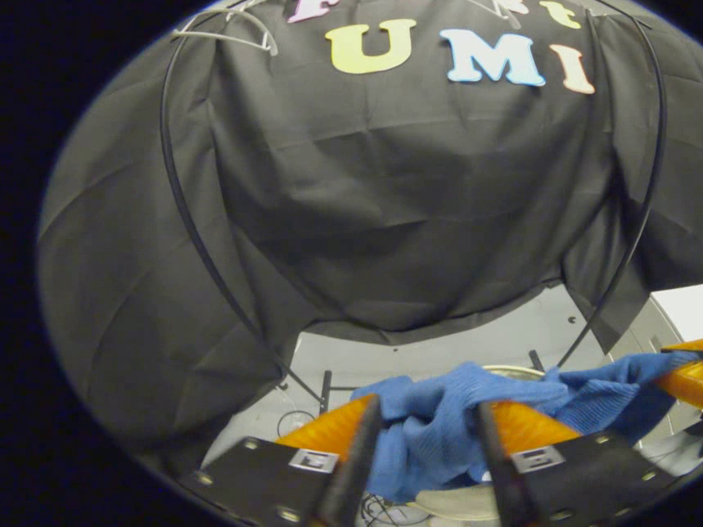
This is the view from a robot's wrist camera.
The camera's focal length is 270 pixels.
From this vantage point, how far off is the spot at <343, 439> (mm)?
Roughly 84 mm

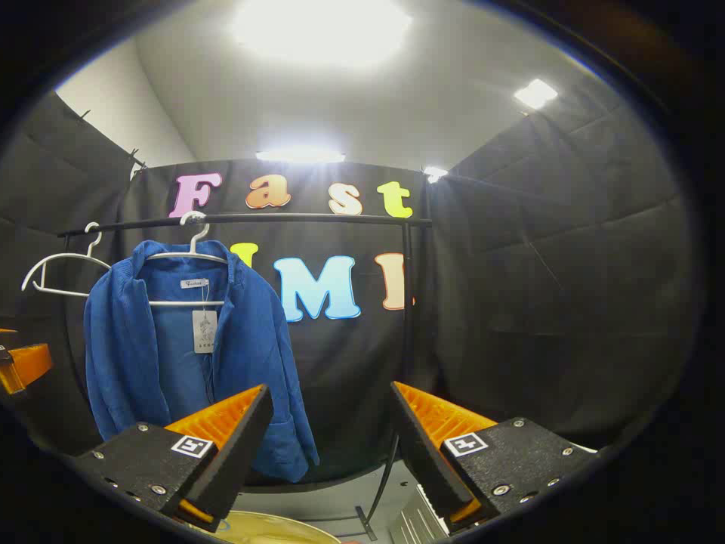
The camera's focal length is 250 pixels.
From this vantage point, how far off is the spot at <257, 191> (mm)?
Roughly 1092 mm

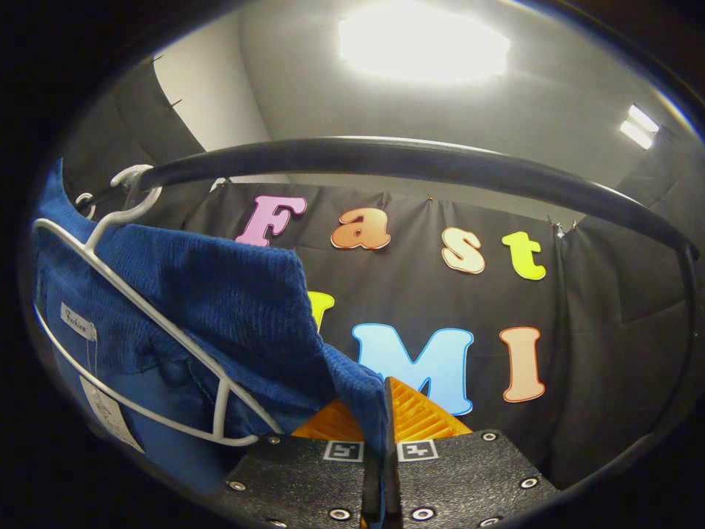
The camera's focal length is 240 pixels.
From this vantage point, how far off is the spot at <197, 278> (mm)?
Roughly 130 mm

